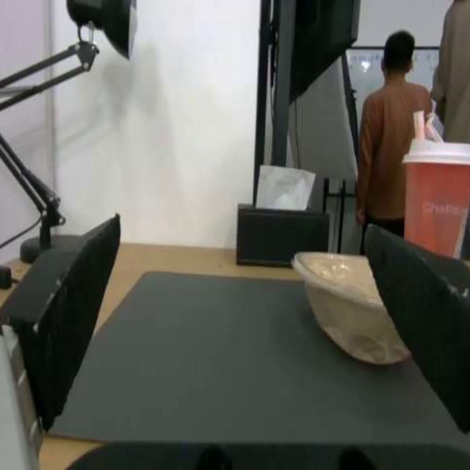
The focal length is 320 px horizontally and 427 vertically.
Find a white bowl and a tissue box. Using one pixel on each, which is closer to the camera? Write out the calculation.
White bowl: at (346, 304), depth ≈ 31.6 cm
Tissue box: at (270, 235), depth ≈ 67.6 cm
Depths: 31.6 < 67.6
Closer to the camera: white bowl
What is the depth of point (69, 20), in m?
0.802
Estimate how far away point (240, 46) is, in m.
0.801
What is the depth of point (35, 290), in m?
0.093
